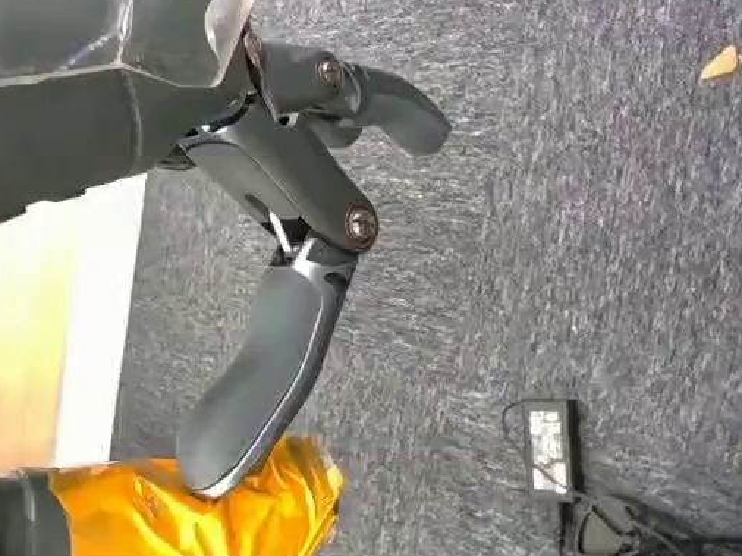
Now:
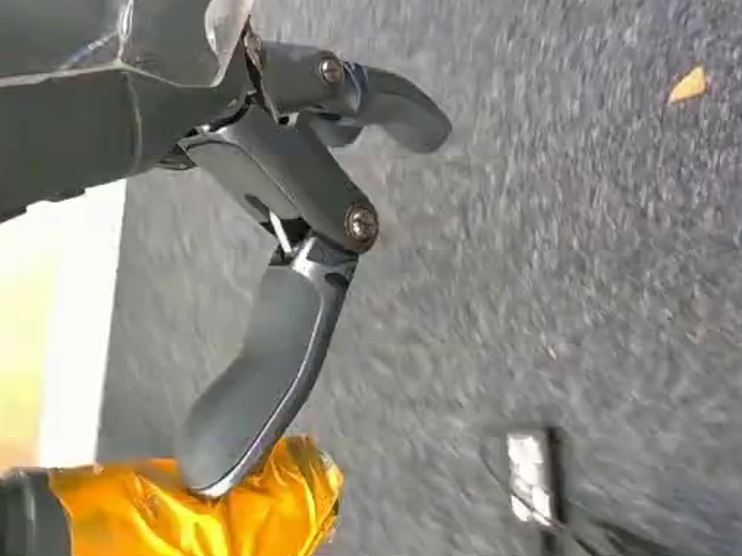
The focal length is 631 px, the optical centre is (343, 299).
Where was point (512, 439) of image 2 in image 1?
[532, 411]
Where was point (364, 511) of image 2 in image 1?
[379, 482]
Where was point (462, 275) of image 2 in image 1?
[487, 251]
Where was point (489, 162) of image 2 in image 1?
[515, 140]
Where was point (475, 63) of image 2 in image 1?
[505, 42]
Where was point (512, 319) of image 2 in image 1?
[536, 295]
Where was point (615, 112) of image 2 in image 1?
[645, 90]
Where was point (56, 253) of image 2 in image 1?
[78, 227]
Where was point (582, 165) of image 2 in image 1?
[610, 143]
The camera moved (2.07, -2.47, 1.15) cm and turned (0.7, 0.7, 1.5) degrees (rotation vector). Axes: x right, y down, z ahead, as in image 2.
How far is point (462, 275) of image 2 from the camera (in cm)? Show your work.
In image 1: (487, 251)
Lens distortion: small
Without the rotation = (487, 251) rotated by (-0.7, -0.7, -1.5) degrees = (478, 255)
Shift in y = 255 - 275 = -20 px
Pixels from centre = 255 - 299 = -44 px
Depth = (focal length * move down - pixels from centre * move ahead) / shift = (631 * (-2.47) - (-44) * 1.15) / (-20) = (-1558.57 - (-50.6)) / (-20) = -1507.97 / (-20) = 75.4 cm
